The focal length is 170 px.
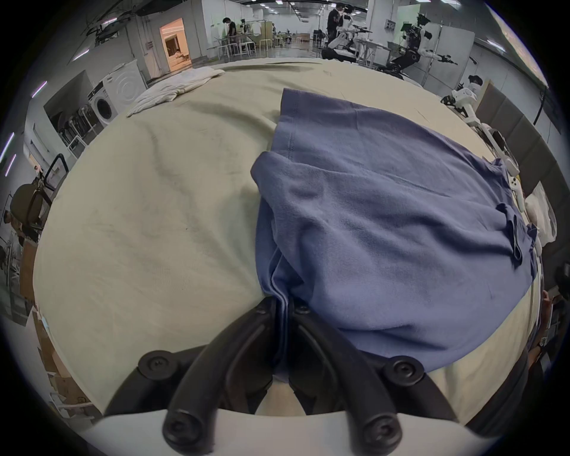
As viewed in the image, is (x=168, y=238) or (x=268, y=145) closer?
(x=168, y=238)

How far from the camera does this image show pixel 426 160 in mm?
190

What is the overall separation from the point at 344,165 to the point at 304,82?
0.821ft

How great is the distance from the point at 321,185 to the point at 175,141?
19.4cm

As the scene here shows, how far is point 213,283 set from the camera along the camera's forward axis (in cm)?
10.5

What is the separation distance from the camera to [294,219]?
5.16 inches

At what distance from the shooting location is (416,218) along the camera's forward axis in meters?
0.151

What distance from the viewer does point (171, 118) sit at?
21.2 cm

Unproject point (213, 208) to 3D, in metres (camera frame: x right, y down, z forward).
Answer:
(-0.057, -0.016, 0.126)

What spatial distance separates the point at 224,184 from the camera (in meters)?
0.136

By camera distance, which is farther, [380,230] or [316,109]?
[316,109]

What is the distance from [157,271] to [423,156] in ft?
1.191

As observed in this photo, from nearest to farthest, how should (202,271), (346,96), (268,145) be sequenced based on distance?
(202,271) < (268,145) < (346,96)

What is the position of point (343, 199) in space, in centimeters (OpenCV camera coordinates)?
(5.7, -2.8, 15.8)

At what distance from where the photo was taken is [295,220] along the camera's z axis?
13.1 centimetres

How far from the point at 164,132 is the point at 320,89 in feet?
0.930

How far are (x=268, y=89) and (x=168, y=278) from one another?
328mm

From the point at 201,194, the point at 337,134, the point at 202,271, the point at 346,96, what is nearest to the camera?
the point at 202,271

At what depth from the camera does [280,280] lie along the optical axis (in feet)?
0.428

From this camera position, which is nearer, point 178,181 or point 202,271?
point 202,271

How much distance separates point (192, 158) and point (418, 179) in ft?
0.935

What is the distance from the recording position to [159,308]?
0.095 m

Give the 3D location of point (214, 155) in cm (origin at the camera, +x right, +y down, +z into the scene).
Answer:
(-7.4, -7.6, 15.4)
